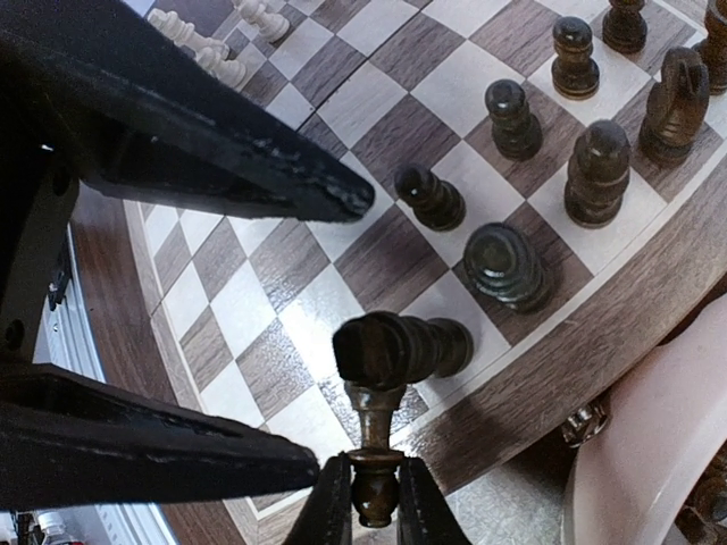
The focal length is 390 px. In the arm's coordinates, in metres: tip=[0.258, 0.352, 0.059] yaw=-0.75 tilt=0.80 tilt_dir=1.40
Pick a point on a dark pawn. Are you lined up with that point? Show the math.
Dark pawn: pixel (516, 127)
Going straight down, the gripper lands at: (375, 475)
Gap right in the picture ≈ 0.044 m
Gap up in the picture ≈ 0.089 m
Picture right, in the arm's axes = (cos(yaw), sin(yaw)) = (cos(-0.75), sin(-0.75)) = (0.732, -0.682)
Picture up, in the arm's axes = (-sin(yaw), cos(yaw)) = (0.682, 0.732)
Move = gap right * picture right + gap up * picture up = 0.044 * (0.732, -0.682) + 0.089 * (0.682, 0.732) = (0.093, 0.035) m
Target = tip + move = (0.258, 0.352) + (0.093, 0.035) = (0.351, 0.387) m
Length of the move = sqrt(0.093^2 + 0.035^2) = 0.099 m
Lined up (within 0.02 m)? 0.099 >= 0.02, so no
